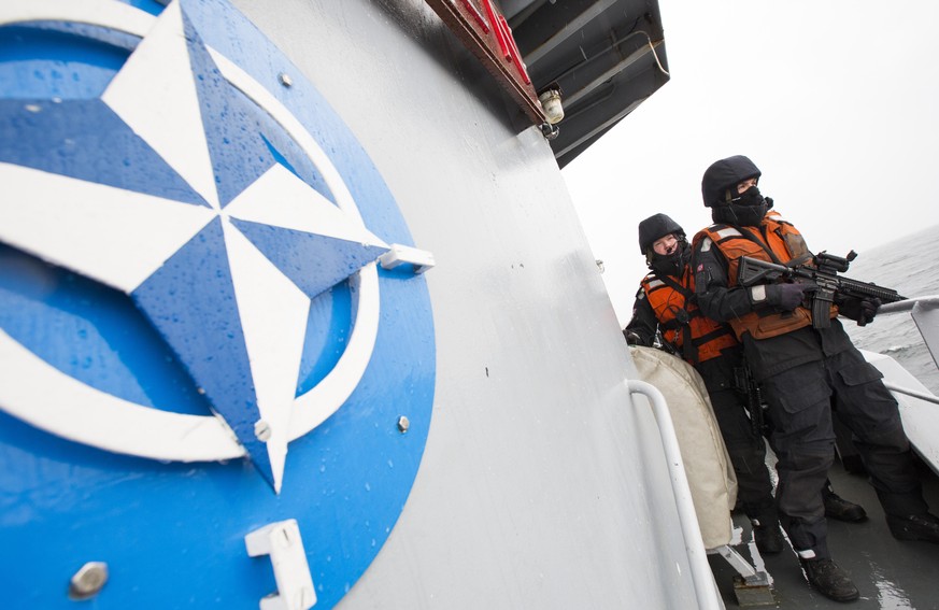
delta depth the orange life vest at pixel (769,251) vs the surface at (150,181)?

5 ft, approximately.

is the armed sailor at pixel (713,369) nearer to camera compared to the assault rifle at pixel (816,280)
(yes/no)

no

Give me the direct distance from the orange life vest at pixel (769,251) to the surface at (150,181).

Approximately 8 ft.

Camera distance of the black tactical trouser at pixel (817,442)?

It's roughly 7 ft from the lens.

